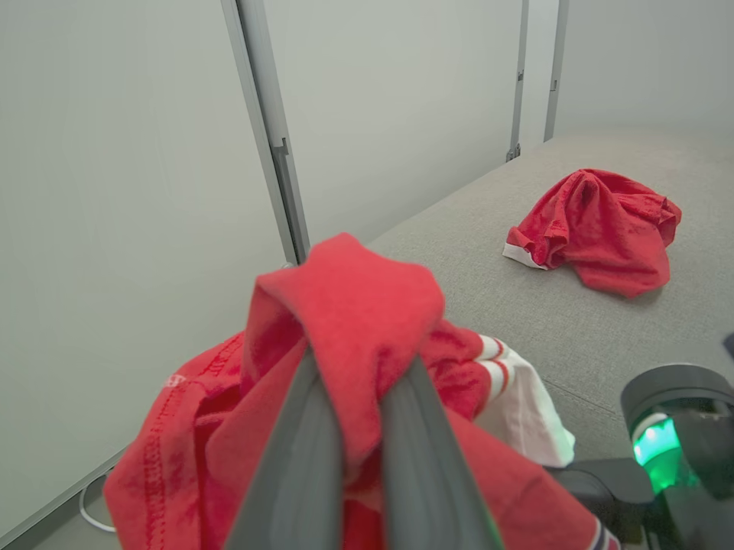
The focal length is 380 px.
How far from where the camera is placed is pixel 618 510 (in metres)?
0.123

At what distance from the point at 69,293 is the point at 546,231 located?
662mm

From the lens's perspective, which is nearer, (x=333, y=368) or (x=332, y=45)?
(x=333, y=368)

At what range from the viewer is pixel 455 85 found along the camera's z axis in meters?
1.082

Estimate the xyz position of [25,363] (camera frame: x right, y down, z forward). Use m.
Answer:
(-0.491, 0.129, 0.525)

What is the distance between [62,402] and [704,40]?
1659mm

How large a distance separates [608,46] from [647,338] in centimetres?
117.1

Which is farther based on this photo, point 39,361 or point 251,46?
point 251,46

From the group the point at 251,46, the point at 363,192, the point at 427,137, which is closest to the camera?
the point at 251,46

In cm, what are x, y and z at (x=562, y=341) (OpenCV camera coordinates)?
(20.7, 7.1, 39.2)

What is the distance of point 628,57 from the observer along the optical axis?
42.46 inches

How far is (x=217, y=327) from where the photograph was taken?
2.462 feet

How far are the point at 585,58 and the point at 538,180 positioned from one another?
79.3cm

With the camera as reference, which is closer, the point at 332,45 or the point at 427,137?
the point at 332,45

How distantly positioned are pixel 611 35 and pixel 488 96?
0.396m

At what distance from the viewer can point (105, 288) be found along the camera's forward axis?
1.889 ft

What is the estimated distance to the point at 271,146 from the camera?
2.373ft

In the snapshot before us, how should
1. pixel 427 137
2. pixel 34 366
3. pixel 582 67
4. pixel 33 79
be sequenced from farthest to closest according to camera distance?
pixel 582 67, pixel 427 137, pixel 34 366, pixel 33 79

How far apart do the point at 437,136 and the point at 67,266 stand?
37.46 inches

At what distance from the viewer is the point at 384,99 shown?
35.08 inches

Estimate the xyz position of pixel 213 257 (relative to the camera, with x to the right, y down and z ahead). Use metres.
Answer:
(-0.286, -0.034, 0.697)

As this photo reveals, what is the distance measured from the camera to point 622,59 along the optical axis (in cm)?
109.3

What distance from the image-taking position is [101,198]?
537mm
